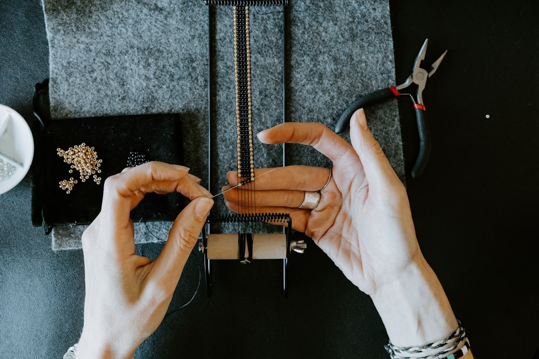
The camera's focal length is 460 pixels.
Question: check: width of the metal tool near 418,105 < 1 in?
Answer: No.

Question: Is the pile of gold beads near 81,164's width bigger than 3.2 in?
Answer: No.

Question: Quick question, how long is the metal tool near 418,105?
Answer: ~4.9 in.

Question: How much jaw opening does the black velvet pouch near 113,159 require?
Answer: ~3.7 in.

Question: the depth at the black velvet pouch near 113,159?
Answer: ~15.3 in.

